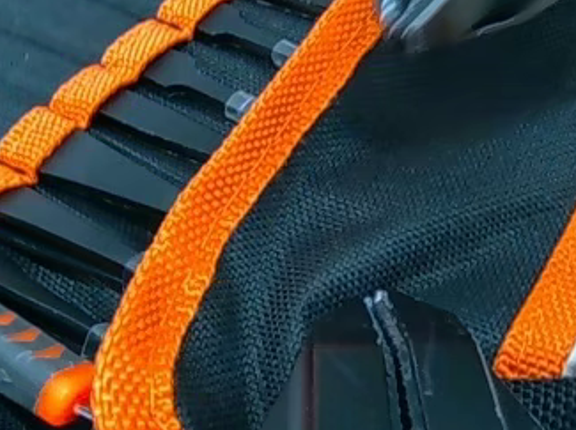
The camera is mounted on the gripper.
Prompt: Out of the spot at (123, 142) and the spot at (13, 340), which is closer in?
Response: the spot at (13, 340)

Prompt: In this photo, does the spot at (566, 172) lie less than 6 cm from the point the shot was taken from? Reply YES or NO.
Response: NO

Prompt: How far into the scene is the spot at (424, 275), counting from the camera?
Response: around 10.2 cm

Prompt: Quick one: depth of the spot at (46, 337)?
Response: around 9.6 cm

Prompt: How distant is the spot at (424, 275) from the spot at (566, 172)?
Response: around 3.2 cm

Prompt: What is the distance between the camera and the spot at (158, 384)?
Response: around 8.9 cm

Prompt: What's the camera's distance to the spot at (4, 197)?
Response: around 11.3 cm

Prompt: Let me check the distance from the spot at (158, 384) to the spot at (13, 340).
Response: around 2.1 cm

